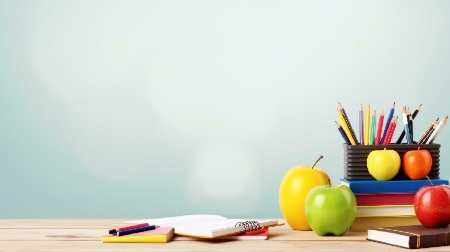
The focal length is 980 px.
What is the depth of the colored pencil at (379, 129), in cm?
186.4
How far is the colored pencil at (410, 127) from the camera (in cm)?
186.1
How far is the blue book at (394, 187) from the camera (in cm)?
182.2
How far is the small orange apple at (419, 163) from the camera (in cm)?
182.6
